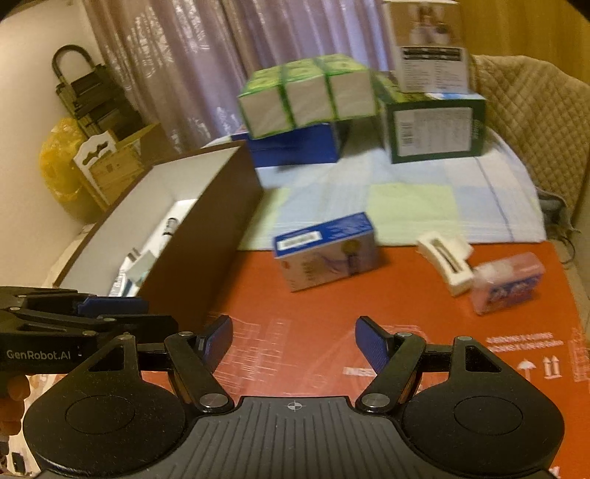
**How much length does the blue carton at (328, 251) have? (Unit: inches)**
4.5 inches

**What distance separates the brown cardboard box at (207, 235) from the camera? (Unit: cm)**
36.0 centimeters

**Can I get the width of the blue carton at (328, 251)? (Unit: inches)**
2.9 inches

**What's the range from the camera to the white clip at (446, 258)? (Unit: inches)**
12.0 inches

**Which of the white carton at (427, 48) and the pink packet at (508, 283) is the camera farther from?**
The white carton

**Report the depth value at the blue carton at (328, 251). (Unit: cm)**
31.4 centimeters

